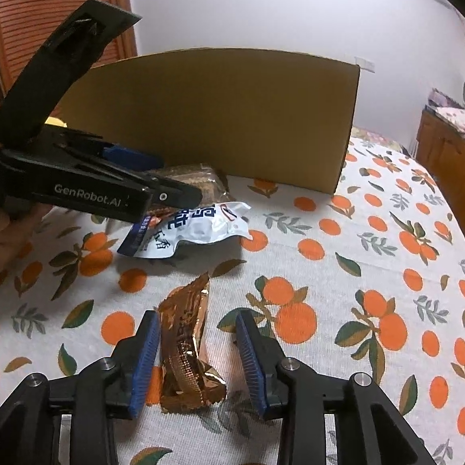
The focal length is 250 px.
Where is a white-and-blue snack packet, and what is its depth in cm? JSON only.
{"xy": [204, 225], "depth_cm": 15.0}
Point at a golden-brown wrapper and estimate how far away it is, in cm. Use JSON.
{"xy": [193, 385], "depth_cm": 9.6}
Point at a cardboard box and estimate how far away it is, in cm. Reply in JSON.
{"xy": [251, 113], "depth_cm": 17.3}
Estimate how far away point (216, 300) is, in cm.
14.0
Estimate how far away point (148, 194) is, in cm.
11.8
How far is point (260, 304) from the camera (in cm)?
13.5
